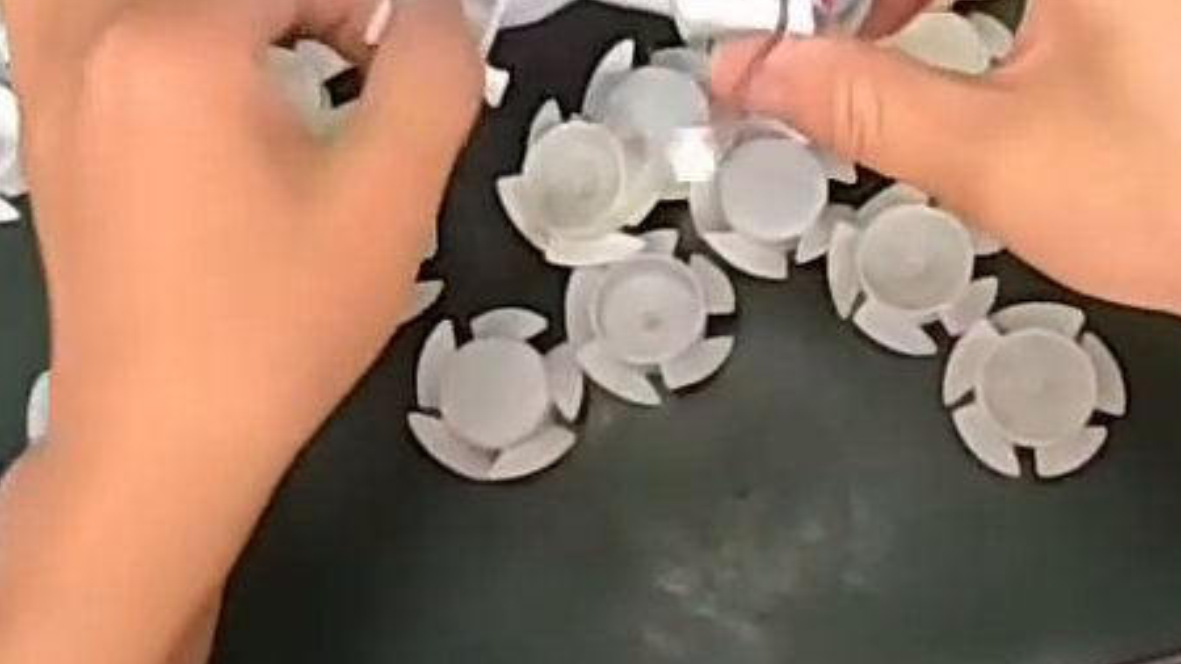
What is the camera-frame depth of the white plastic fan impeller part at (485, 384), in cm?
37.5
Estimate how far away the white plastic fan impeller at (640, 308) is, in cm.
38.1
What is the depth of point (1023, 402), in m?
0.366
